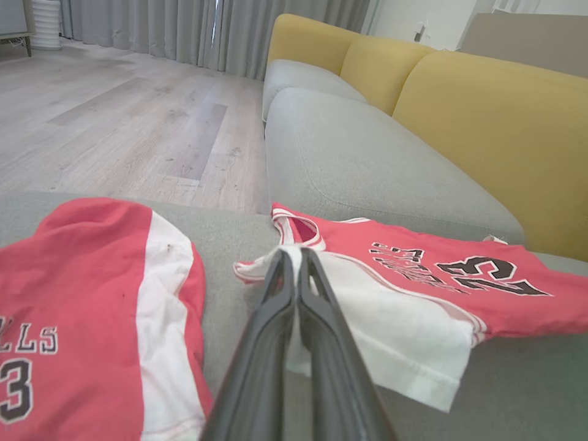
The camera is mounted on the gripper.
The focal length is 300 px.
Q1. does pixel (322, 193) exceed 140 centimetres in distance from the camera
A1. No

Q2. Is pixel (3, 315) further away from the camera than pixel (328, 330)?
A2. Yes

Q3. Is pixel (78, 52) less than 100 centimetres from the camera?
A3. No

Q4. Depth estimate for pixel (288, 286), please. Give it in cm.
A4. Roughly 8.4 centimetres from the viewpoint.

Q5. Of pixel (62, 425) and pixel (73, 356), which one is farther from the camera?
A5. It's pixel (73, 356).

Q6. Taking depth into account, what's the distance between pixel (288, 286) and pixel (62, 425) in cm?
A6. 15.0 centimetres or so.

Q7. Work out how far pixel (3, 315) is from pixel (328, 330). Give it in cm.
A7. Approximately 20.3 centimetres.

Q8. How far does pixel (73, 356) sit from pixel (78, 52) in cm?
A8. Close to 328.1 centimetres.

